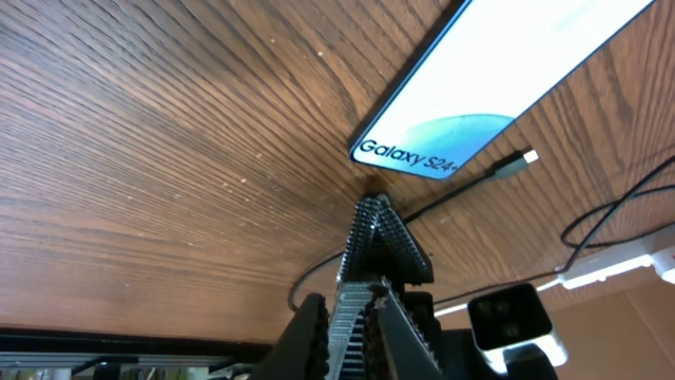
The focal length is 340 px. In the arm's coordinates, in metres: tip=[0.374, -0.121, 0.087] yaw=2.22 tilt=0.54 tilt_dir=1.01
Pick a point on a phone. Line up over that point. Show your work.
Phone: at (509, 43)
Where the gripper would land: (291, 91)
Offset right in the image ≈ 0.090 m
Offset up in the image ≈ 0.018 m
Image right, in the arm's axes = (cos(yaw), sin(yaw)) = (cos(2.22), sin(2.22)) = (-0.605, 0.797)
Image up, in the arm's axes = (-sin(yaw), cos(yaw)) = (-0.797, -0.605)
Move = offset right × image right + offset up × image up = 0.090 × (-0.605, 0.797) + 0.018 × (-0.797, -0.605) = (-0.069, 0.061) m
Target = tip + move = (0.374, -0.121) + (-0.069, 0.061) = (0.305, -0.060) m
Length of the move = √((-0.069)² + 0.061²) = 0.092 m
Lined up already (within 0.02 m)? 0.092 ≥ 0.02, so no
